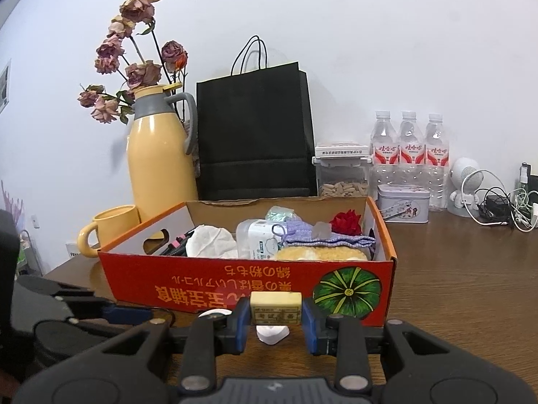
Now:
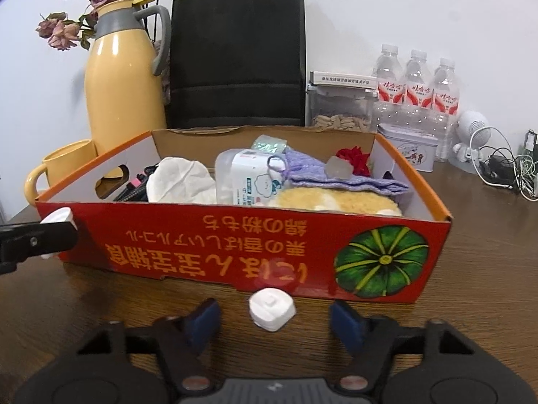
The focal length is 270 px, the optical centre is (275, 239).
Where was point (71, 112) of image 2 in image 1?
[110, 176]
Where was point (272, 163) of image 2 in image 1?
[275, 230]
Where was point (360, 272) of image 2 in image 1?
[332, 302]
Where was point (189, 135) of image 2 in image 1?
[217, 206]
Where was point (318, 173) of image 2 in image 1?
[306, 235]
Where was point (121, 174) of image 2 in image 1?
[162, 236]
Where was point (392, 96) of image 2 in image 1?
[388, 158]
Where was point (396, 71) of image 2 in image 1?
[392, 134]
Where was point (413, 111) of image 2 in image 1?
[409, 168]
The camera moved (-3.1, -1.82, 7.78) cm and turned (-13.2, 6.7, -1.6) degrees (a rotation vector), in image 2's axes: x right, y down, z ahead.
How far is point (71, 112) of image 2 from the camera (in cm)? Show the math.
Match in image 1: (110, 176)
Lens distortion: too large to triangulate
Depth by eye ≈ 60.1 cm
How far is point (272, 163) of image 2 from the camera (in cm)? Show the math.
Match in image 1: (275, 230)
Lens distortion: small
Without the rotation = (275, 230) rotated by (13.2, -6.7, 1.6) degrees = (244, 165)
Parallax in x = 244 − 272 = -28 px
Pixels from centre = 244 − 275 = -31 px
Depth = (focal length × move right − pixels from centre × move ahead) / parallax = (270 × (-3.1) − (-31) × 7.78) / (-28) = (-837 − (-241.18)) / (-28) = -595.82 / (-28) = 21.3 cm
